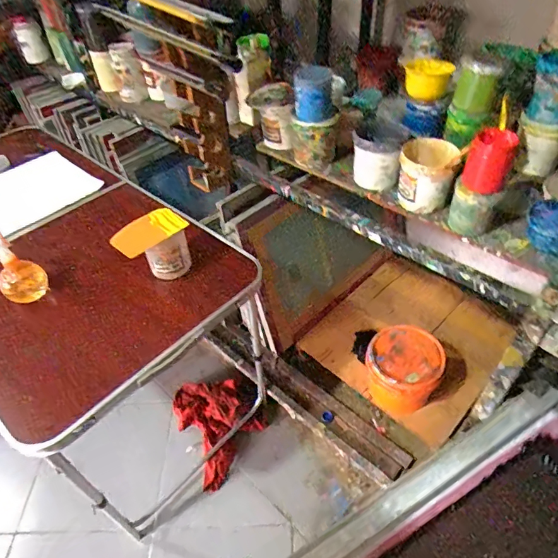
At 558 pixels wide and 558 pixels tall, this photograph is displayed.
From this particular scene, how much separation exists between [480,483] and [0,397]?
1.23m

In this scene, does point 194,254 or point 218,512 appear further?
point 218,512

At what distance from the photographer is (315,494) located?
49.63 inches

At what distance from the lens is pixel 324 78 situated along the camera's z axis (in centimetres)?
94.7

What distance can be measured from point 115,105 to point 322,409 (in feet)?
3.97

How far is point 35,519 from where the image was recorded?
153.9 cm

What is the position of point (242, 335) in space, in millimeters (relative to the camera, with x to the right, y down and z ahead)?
(-122, 187, 1440)

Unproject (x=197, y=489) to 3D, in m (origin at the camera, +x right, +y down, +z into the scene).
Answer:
(-0.241, 0.620, 1.283)

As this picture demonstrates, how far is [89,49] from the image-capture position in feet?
3.92

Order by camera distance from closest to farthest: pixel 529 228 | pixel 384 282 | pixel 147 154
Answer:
pixel 529 228 < pixel 147 154 < pixel 384 282

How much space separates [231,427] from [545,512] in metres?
0.93

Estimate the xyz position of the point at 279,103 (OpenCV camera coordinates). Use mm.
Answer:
(1, -449, 1118)

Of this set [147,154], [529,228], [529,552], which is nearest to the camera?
[529,552]

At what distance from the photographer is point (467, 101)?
3.056ft

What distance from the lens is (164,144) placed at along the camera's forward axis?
1.40 metres

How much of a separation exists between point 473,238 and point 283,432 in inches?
31.36

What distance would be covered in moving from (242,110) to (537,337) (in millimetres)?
957

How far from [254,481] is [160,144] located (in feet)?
3.54

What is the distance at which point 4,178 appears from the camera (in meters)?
1.23

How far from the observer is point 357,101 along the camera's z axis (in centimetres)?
127.0

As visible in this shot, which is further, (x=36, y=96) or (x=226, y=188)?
(x=36, y=96)

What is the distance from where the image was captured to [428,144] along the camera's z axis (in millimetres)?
912

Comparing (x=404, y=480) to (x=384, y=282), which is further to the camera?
(x=384, y=282)
